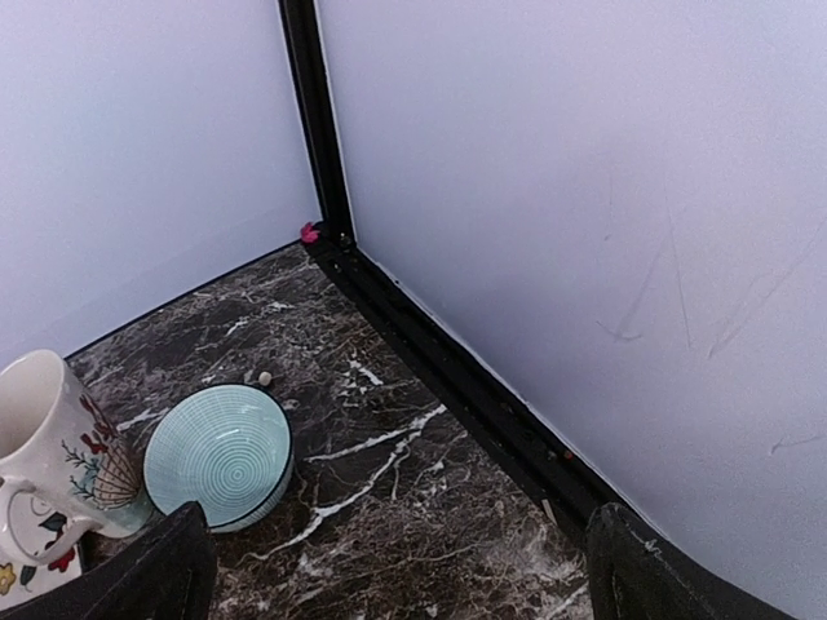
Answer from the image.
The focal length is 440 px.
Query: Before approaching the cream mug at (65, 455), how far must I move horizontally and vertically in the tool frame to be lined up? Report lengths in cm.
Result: 20.4 cm left; 8.0 cm down.
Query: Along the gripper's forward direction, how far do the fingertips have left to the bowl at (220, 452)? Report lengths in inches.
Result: About 6.3 in.
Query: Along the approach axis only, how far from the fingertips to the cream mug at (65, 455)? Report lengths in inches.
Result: About 3.3 in.
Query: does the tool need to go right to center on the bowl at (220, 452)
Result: No.
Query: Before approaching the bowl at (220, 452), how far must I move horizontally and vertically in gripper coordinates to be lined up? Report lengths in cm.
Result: 13.4 cm left; 13.5 cm down.
